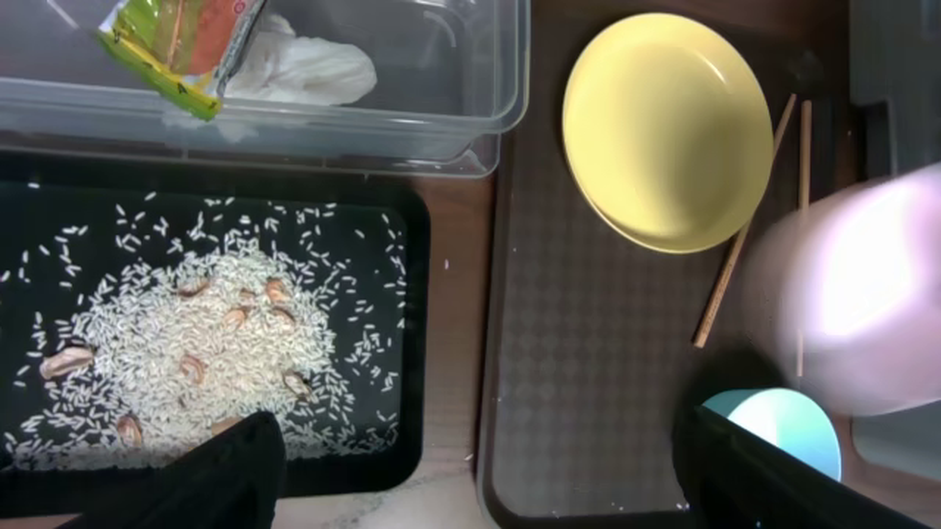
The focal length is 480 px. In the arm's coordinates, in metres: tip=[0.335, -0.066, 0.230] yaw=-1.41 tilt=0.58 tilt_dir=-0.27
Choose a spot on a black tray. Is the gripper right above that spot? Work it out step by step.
Black tray: pixel (86, 184)
Spot straight below the gripper: (379, 336)
Error right in the image ≈ -0.178 m
Error up in the image ≈ 0.092 m
Image right, in the arm's axes = (cos(yaw), sin(yaw)) = (cos(-1.41), sin(-1.41)) = (0.160, -0.987)
Image up, in the arm's axes = (-sin(yaw), cos(yaw)) = (0.987, 0.160)
Move = error right × image right + error up × image up = -0.178 × (0.160, -0.987) + 0.092 × (0.987, 0.160) = (0.062, 0.190) m
Goal = tip + move = (0.335, -0.066) + (0.062, 0.190) = (0.397, 0.124) m
Length of the move = √(0.062² + 0.190²) = 0.200 m
Lined up (within 0.02 m)? 0.200 ≥ 0.02, so no
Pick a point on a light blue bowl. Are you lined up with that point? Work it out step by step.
Light blue bowl: pixel (775, 412)
Spot straight below the gripper: (379, 336)
Error right in the image ≈ 0.311 m
Error up in the image ≈ -0.063 m
Image right, in the arm's axes = (cos(yaw), sin(yaw)) = (cos(-1.41), sin(-1.41)) = (0.160, -0.987)
Image up, in the arm's axes = (-sin(yaw), cos(yaw)) = (0.987, 0.160)
Move = error right × image right + error up × image up = 0.311 × (0.160, -0.987) + (-0.063) × (0.987, 0.160) = (-0.012, -0.317) m
Goal = tip + move = (0.335, -0.066) + (-0.012, -0.317) = (0.323, -0.383) m
Length of the move = √((-0.012)² + (-0.317)²) = 0.317 m
Lined up (within 0.02 m)? 0.317 ≥ 0.02, so no
